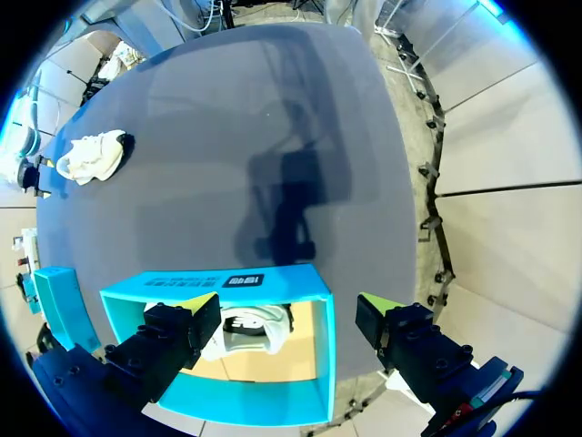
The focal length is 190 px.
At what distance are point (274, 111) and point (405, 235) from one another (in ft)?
1.190

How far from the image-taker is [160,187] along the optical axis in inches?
12.80

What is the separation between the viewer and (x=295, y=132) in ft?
1.093

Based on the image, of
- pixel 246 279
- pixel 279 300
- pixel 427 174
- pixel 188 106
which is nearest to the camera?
pixel 279 300

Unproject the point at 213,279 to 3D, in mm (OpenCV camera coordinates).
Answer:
(-119, 89, 275)

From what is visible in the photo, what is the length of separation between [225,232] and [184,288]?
128mm

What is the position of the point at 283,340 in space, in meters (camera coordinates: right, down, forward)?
(-0.009, 0.164, 0.234)

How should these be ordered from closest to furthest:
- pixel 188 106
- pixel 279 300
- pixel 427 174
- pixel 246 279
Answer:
1. pixel 279 300
2. pixel 246 279
3. pixel 188 106
4. pixel 427 174

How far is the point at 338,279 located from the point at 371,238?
99mm

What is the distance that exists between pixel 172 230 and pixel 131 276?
7.09 inches

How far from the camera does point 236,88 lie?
0.326 metres

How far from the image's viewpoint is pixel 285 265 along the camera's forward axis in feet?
1.109

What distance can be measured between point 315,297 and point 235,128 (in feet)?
1.050

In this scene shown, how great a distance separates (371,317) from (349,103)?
0.402 meters

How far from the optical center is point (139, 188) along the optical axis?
0.323m

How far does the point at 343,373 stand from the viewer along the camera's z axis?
1.154 feet

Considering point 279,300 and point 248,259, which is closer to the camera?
point 279,300

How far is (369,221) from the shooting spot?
34.2 centimetres

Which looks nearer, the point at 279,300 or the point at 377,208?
the point at 279,300

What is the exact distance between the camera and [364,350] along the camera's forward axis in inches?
13.81

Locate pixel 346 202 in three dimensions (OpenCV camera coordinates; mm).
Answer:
(103, -37, 339)

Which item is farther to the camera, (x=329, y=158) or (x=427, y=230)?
(x=427, y=230)

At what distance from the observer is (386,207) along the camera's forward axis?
1.126ft
